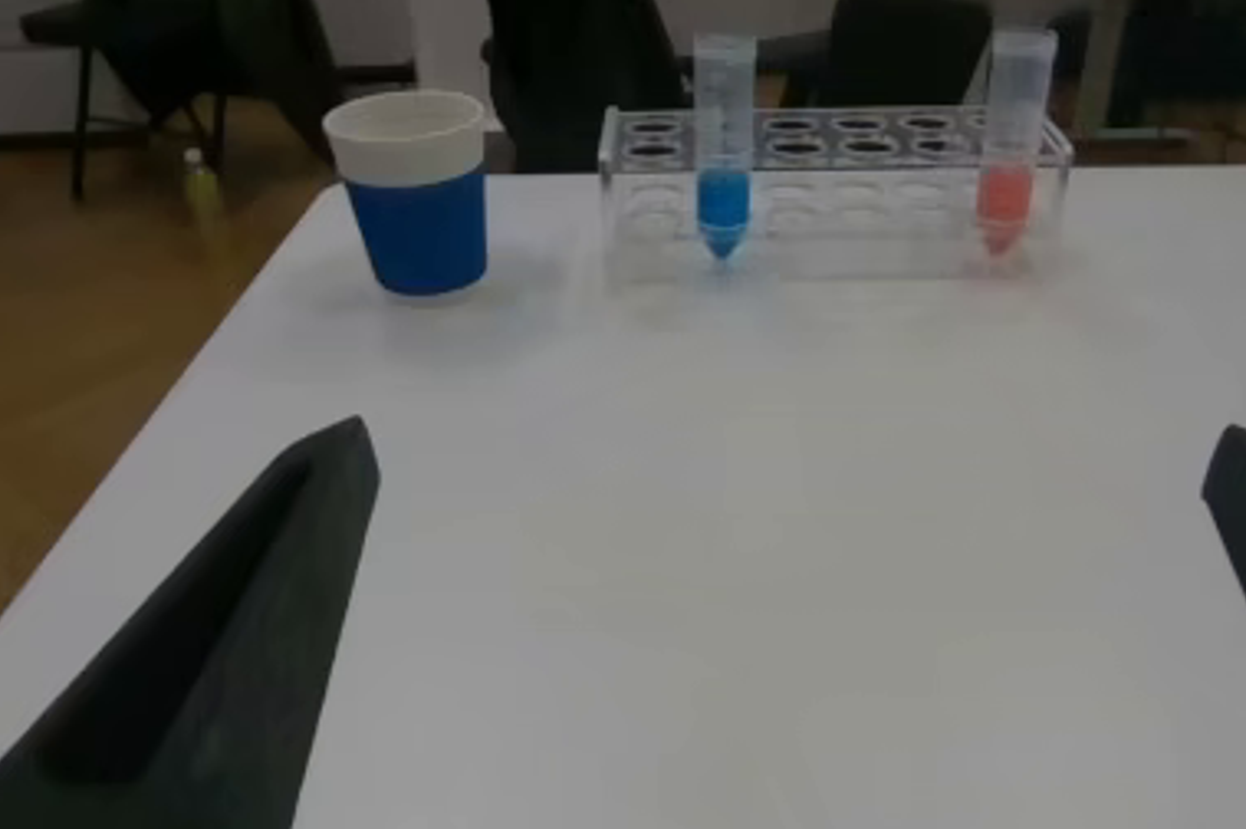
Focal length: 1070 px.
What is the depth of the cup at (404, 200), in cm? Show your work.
Real size: about 10.3 cm
Opposite edges: (401, 94), (408, 294)
Apparent size = sqrt((408 - 401)^2 + (294 - 94)^2) = 200 px
Distance from the camera = focal length * real size / apparent size = 1070 * 10.3 / 200 = 55.1 cm
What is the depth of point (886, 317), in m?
0.538
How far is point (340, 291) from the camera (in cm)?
57.0
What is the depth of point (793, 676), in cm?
34.3
